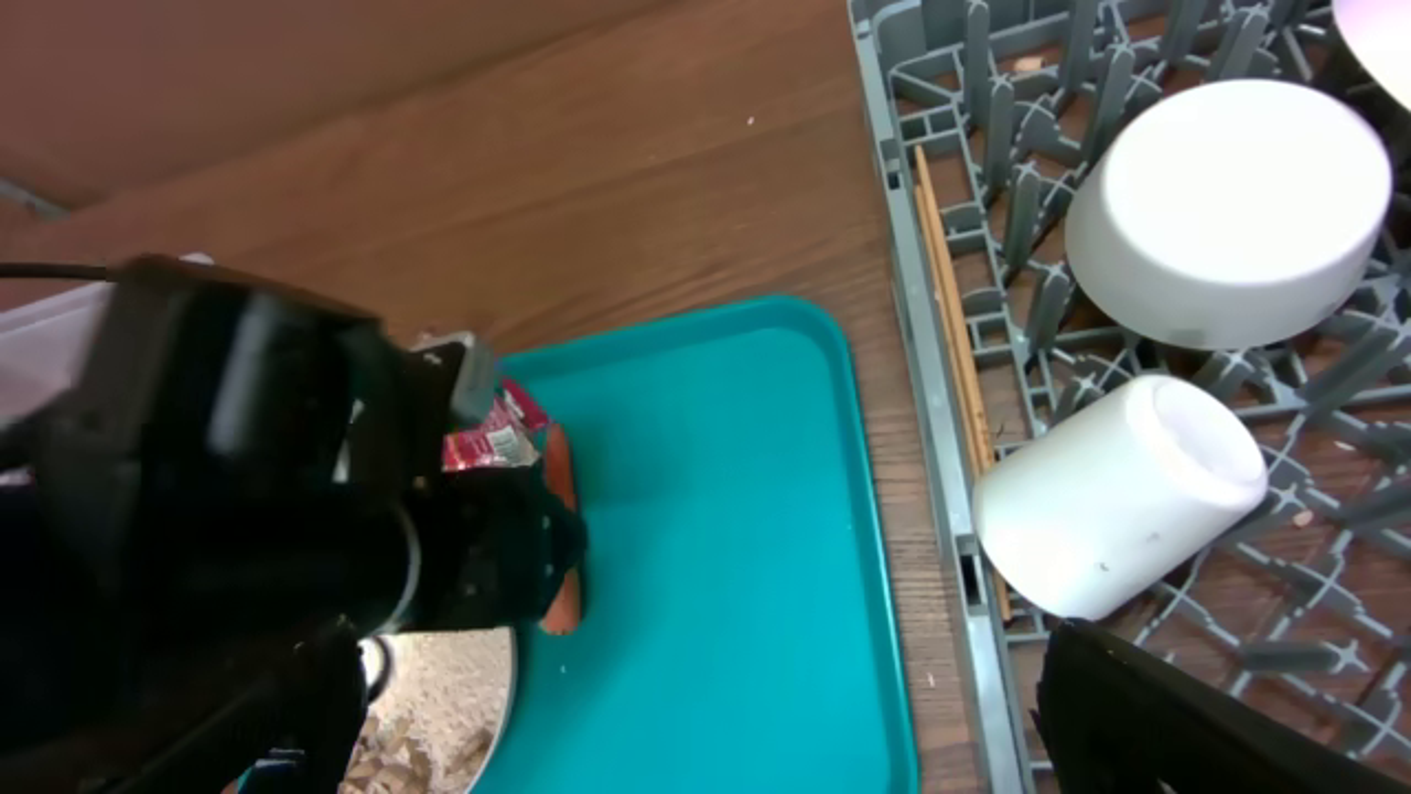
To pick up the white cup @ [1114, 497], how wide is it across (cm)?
about 6.6 cm
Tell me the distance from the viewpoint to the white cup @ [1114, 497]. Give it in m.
about 0.252 m
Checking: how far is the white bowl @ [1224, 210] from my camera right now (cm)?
about 28.3 cm
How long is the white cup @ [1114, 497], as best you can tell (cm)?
about 10.1 cm
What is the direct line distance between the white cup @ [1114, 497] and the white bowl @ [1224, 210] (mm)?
about 130 mm
